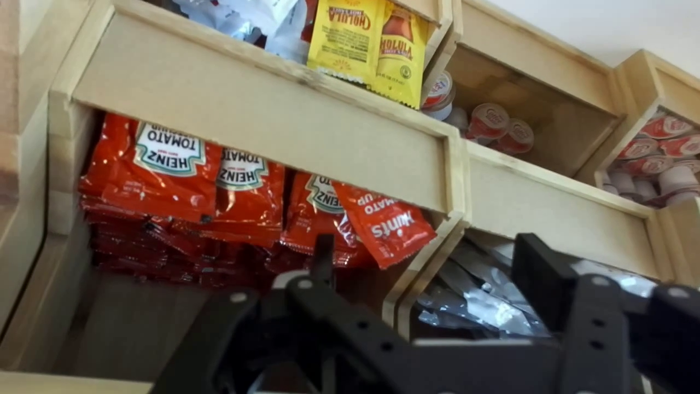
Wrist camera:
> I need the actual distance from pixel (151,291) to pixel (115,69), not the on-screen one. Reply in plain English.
The actual distance between pixel (151,291) and pixel (115,69) is close to 16.1 centimetres.
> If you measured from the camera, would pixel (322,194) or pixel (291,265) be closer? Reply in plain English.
In the comparison between pixel (322,194) and pixel (291,265), the closer to the camera is pixel (322,194).
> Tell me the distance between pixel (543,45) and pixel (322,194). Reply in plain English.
The distance from pixel (543,45) to pixel (322,194) is 21.9 centimetres.
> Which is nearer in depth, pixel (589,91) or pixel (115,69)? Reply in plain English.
Of pixel (589,91) and pixel (115,69), the camera is closer to pixel (115,69).
